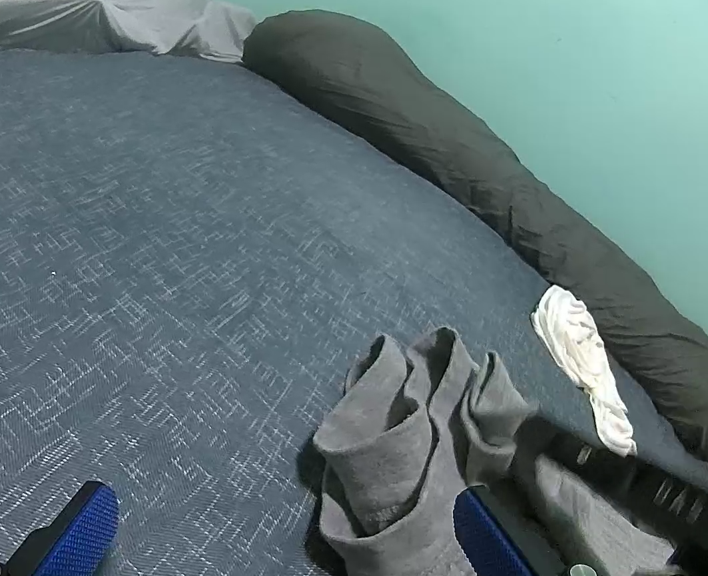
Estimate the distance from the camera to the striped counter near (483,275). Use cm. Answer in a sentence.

I can't see the striped counter here.

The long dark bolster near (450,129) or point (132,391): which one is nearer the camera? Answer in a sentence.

Point (132,391) is in front.

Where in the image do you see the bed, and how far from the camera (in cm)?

(30,256), 17.7 cm

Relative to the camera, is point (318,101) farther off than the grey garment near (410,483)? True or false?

True

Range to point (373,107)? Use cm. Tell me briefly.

81.3 cm, roughly.

